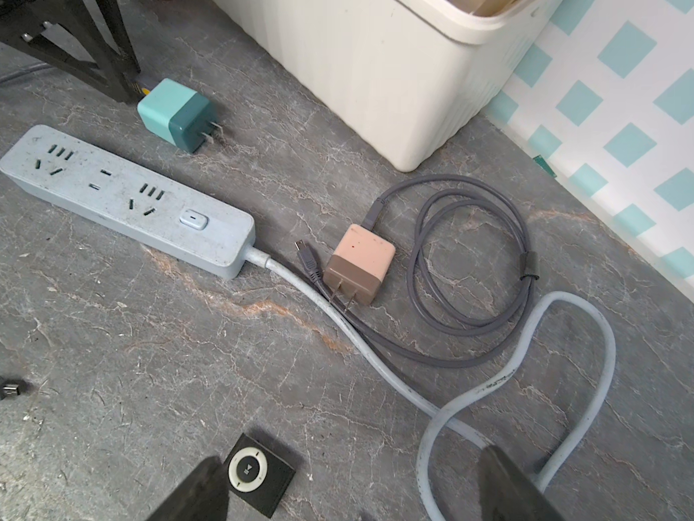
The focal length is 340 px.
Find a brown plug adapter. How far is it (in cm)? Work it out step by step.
Pixel: (361, 259)
Opposite edges: (344, 293), (374, 234)
Size in the image = sqrt((374 - 344)^2 + (293 - 234)^2) = 66 px
True size ≈ 4.8 cm
Distance from the camera = focal length * true size / size in the image = 340 * 4.8 / 66 = 24.7 cm
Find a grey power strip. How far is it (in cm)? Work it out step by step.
Pixel: (63, 170)
Opposite edges: (12, 147), (246, 250)
Size in the image = sqrt((246 - 12)^2 + (250 - 147)^2) = 256 px
True size ≈ 17.8 cm
Distance from the camera = focal length * true size / size in the image = 340 * 17.8 / 256 = 23.6 cm
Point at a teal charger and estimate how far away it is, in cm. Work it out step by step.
Pixel: (177, 114)
Opposite edges: (163, 138), (191, 89)
Size in the image = sqrt((191 - 163)^2 + (138 - 89)^2) = 56 px
True size ≈ 4.4 cm
Distance from the camera = focal length * true size / size in the image = 340 * 4.4 / 56 = 26.7 cm
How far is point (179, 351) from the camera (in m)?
0.233
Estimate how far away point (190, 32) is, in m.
0.335
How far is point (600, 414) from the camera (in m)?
0.265
